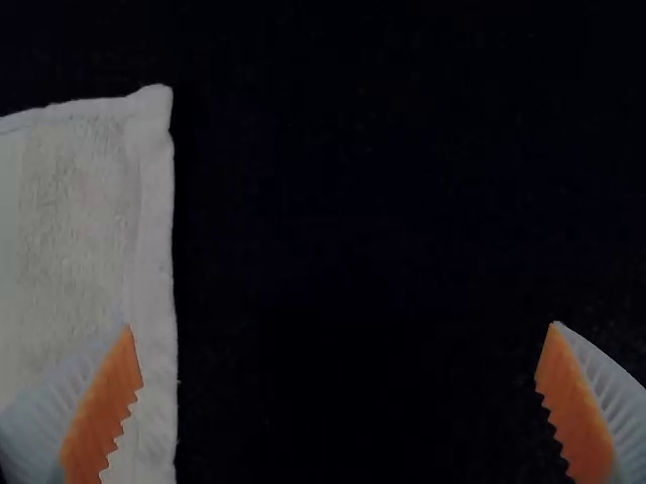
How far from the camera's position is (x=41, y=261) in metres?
0.169

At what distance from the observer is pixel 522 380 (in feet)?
0.545

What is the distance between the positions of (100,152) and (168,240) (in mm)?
41

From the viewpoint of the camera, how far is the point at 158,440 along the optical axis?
163 millimetres

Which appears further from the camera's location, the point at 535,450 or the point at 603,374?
the point at 535,450

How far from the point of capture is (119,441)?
163 millimetres

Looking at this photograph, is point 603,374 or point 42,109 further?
point 42,109

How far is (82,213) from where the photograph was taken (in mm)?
171

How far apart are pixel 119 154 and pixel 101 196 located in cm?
1.5

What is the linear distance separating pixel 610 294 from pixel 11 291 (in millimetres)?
210

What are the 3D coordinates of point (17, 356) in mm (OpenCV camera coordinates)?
(-112, 37, 166)

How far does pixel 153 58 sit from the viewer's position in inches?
7.01

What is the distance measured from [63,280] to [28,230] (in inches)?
0.95

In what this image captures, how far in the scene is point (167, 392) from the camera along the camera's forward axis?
0.539ft

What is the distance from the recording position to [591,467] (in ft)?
0.294

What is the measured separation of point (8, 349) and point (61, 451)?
108 millimetres

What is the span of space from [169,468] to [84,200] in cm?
9.3

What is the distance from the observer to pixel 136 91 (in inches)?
6.95

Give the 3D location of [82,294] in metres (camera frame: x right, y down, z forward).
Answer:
(-0.082, 0.014, 0.168)

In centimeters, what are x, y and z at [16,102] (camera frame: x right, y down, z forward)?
(-12.2, -5.9, 17.6)

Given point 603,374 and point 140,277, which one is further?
point 140,277
